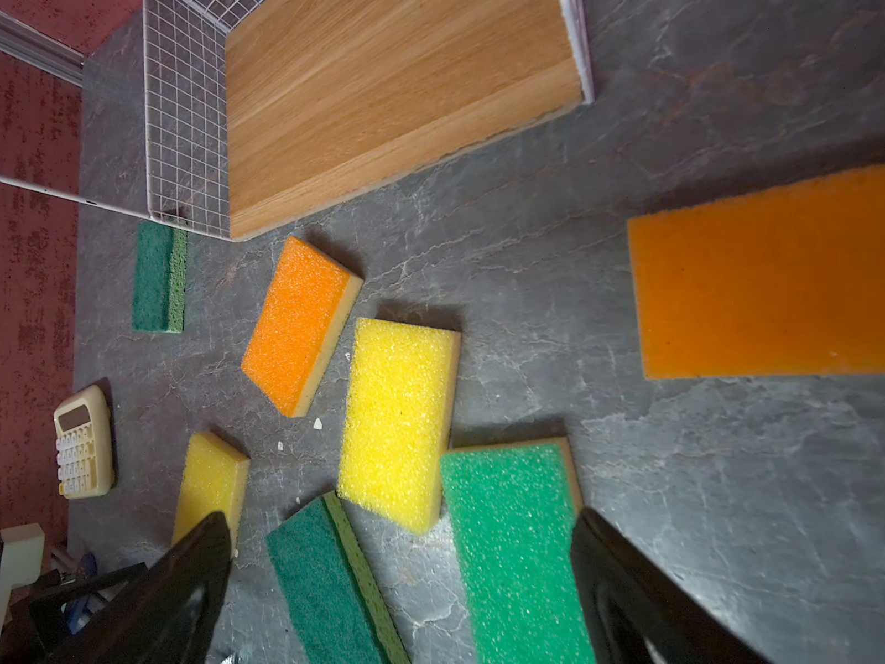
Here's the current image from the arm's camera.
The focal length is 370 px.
Which way would you flick the dark green rectangular foam sponge seen at (160,240), left or right from the camera's view, to shrink its gap to the yellow sponge seen at (404,367)? right
After a horizontal flip of the picture, which one should I tell a viewer is the rightmost, the orange sponge seen at (311,294) or the dark green rectangular foam sponge seen at (160,240)? the dark green rectangular foam sponge
A rope from the camera is just long enough to reach the dark green rectangular foam sponge seen at (160,240). Would it reach the yellow sponge seen at (404,367) too? yes
In the OpenGL convention, where the camera looks down the negative z axis, which object has a z value nearer to zero, the dark green rectangular foam sponge seen at (160,240) or the yellow sponge seen at (404,367)? the yellow sponge
